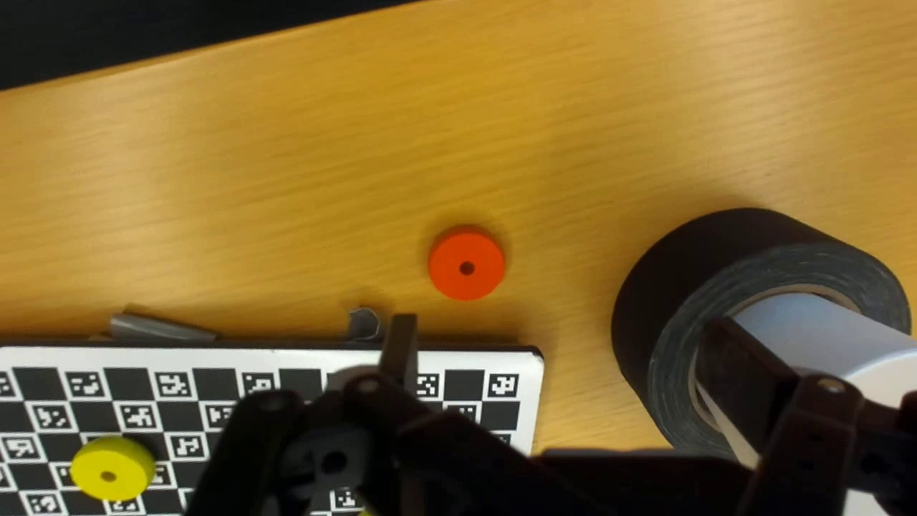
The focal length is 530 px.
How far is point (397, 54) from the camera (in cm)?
22.2
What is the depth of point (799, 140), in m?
0.248
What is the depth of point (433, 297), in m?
0.266
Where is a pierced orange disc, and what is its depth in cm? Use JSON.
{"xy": [466, 255], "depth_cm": 24.7}
